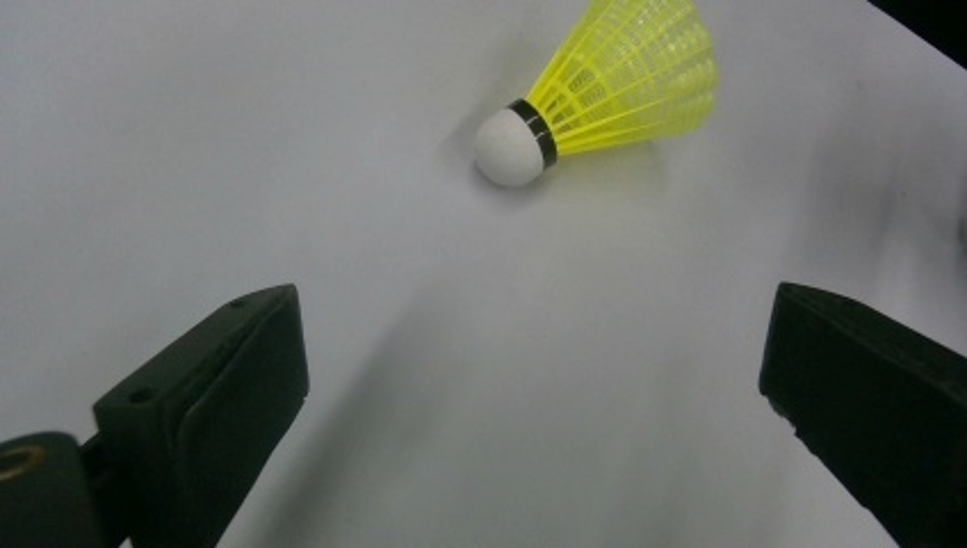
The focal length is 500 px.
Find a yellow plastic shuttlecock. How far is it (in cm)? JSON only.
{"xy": [623, 90], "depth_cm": 16.7}
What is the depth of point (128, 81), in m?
0.164
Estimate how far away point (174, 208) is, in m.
0.152
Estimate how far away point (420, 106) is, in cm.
19.2
